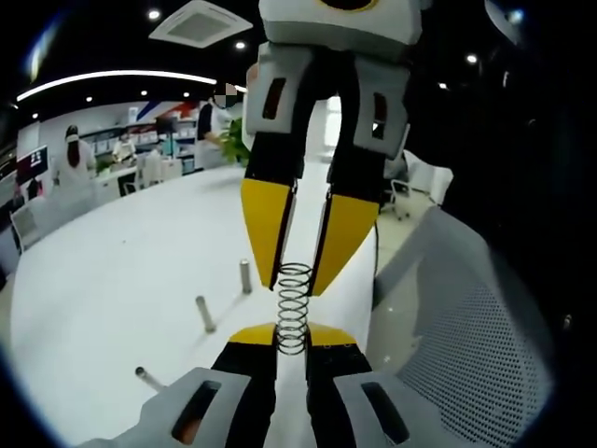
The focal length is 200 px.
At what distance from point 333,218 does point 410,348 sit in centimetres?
21.7

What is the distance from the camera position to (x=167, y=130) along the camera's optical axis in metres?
2.809

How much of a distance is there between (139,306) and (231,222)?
0.345m

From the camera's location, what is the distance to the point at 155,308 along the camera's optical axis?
0.753 ft

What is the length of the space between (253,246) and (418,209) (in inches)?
155.04

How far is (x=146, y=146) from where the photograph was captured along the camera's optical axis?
10.907 ft

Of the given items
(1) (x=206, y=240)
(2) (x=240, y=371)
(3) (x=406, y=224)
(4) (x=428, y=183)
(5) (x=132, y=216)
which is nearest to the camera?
(2) (x=240, y=371)

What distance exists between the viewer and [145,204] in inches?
26.10

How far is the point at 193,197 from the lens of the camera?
754 mm

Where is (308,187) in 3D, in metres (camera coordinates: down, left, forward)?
(-0.216, -0.055, 0.950)

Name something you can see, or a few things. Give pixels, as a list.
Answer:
- mesh chair [465, 309]

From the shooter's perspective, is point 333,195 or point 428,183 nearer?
point 333,195

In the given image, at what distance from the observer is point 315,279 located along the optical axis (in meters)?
0.087

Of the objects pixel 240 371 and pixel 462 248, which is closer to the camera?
pixel 240 371

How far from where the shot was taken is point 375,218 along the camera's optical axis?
79mm

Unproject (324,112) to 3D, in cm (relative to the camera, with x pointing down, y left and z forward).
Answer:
(-263.7, -60.2, 379.6)

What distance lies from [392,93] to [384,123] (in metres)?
0.021

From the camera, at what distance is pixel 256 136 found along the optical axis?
81mm
